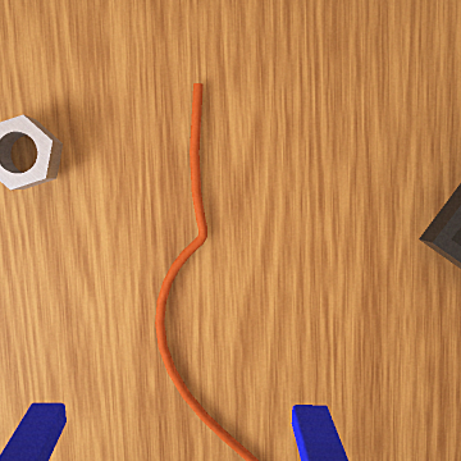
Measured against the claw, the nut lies left.
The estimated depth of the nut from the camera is 227 mm.
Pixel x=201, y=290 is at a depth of 242 mm.
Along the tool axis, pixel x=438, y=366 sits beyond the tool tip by 105 mm.
